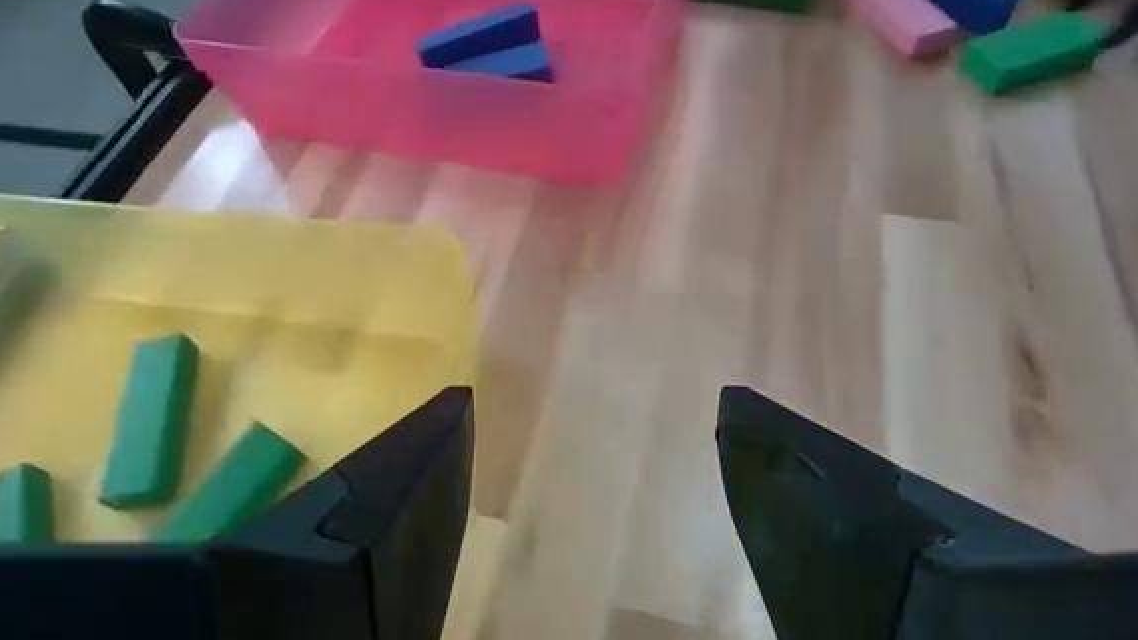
Where should a robot be, right or left of the yellow tray @ x=321, y=308, to push it away from the side edge of the picture it's nearest?

left

After an up-down flip of the picture, where would the green block @ x=152, y=419 sit relative to the blue block @ x=507, y=28: left or right?

left

To put a marker next to the blue block @ x=507, y=28 on the side nearest the pink block @ x=913, y=24, should it go on the right or left of the blue block @ x=507, y=28 in the photo?

right

If rows were numbered upward starting from the bottom edge, which of the green block @ x=152, y=419 or the blue block @ x=507, y=28 would be in a higher-numbered row?

the blue block

After turning the image a quarter turn counterclockwise, would the green block @ x=152, y=419 sit above or below the pink block @ x=913, y=24?

below

